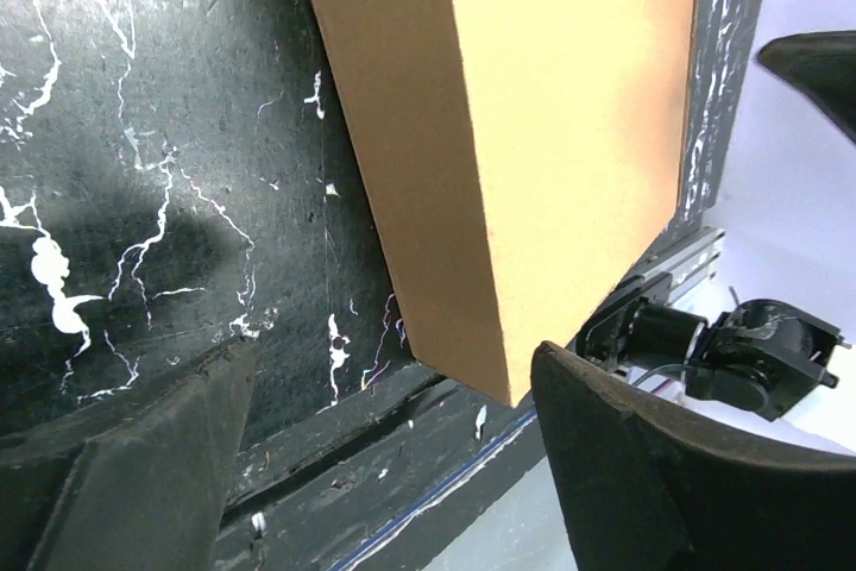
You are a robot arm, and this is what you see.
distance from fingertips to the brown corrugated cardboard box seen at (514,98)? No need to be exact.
about 90 mm
